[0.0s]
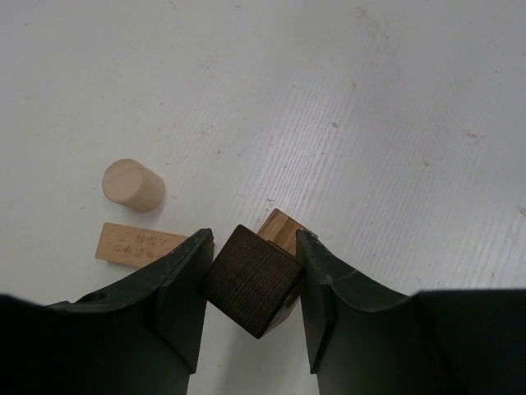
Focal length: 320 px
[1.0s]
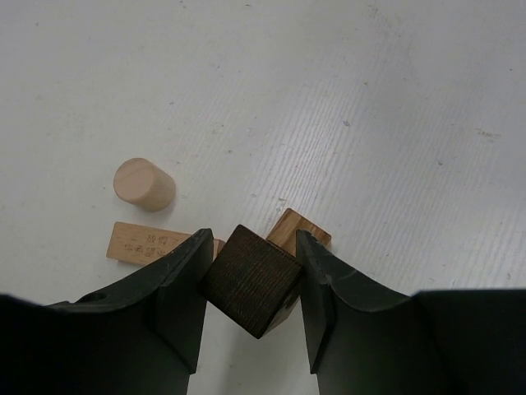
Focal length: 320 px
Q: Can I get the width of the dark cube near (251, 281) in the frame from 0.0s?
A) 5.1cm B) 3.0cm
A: B
